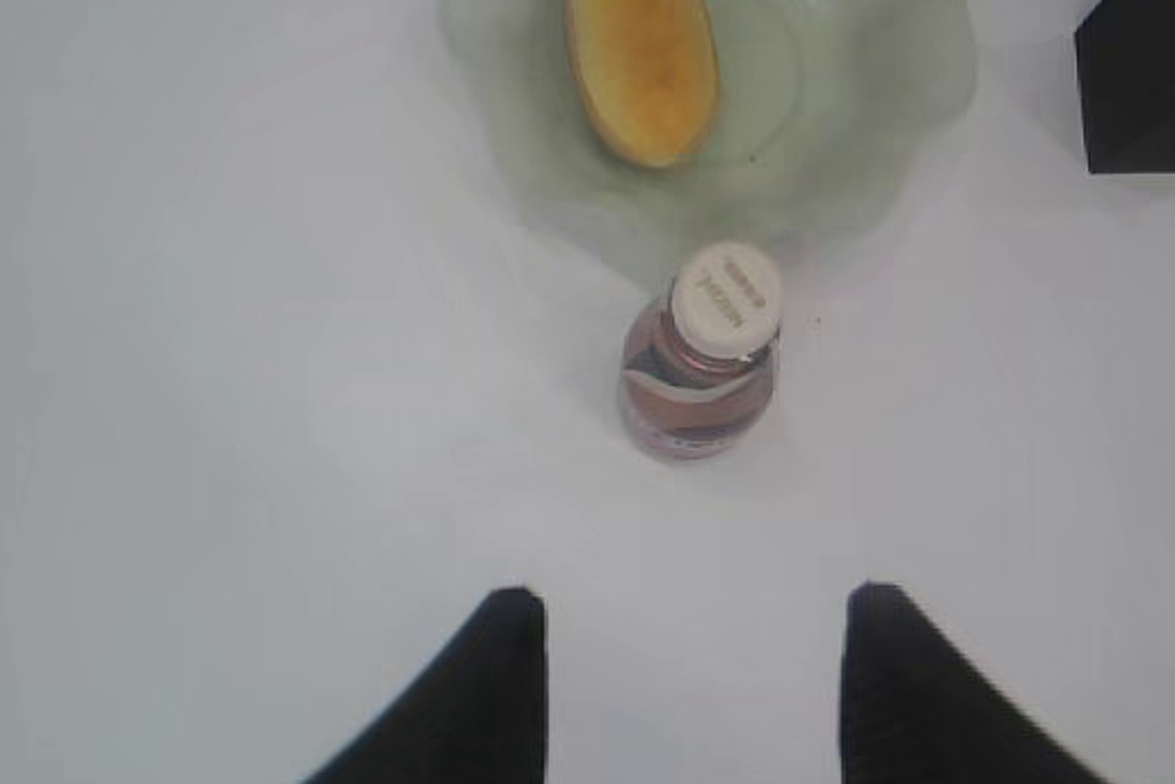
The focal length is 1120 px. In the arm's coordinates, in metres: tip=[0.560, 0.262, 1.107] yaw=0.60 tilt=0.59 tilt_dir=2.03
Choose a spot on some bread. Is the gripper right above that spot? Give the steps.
Bread: pixel (641, 44)
Where the gripper would land: (603, 634)
Offset right in the picture ≈ 0.008 m
Offset up in the picture ≈ 0.226 m
Picture right, in the arm's axes = (cos(yaw), sin(yaw)) = (cos(0.60), sin(0.60)) = (0.825, 0.565)
Picture up, in the arm's axes = (-sin(yaw), cos(yaw)) = (-0.565, 0.825)
Move = offset right × picture right + offset up × picture up = 0.008 × (0.825, 0.565) + 0.226 × (-0.565, 0.825) = (-0.121, 0.191) m
Target = tip + move = (0.560, 0.262) + (-0.121, 0.191) = (0.439, 0.453) m
Distance to move = √((-0.121)² + 0.191²) = 0.226 m
Lined up (within 0.02 m)? 0.226 ≥ 0.02, so no
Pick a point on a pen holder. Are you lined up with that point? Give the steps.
Pen holder: pixel (1173, 101)
Where the gripper would land: (603, 634)
Offset right in the picture ≈ 0.218 m
Offset up in the picture ≈ 0.207 m
Picture right, in the arm's axes = (cos(yaw), sin(yaw)) = (cos(0.60), sin(0.60)) = (0.825, 0.565)
Picture up, in the arm's axes = (-sin(yaw), cos(yaw)) = (-0.565, 0.825)
Move = offset right × picture right + offset up × picture up = 0.218 × (0.825, 0.565) + 0.207 × (-0.565, 0.825) = (0.063, 0.294) m
Target = tip + move = (0.560, 0.262) + (0.063, 0.294) = (0.623, 0.556) m
Distance to move = √(0.063² + 0.294²) = 0.301 m
Lined up (within 0.02 m)? 0.301 ≥ 0.02, so no
